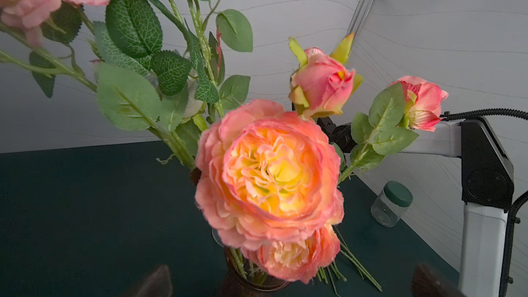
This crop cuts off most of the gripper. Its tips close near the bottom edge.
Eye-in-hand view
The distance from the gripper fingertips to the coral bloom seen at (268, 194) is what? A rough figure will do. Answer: 2 inches
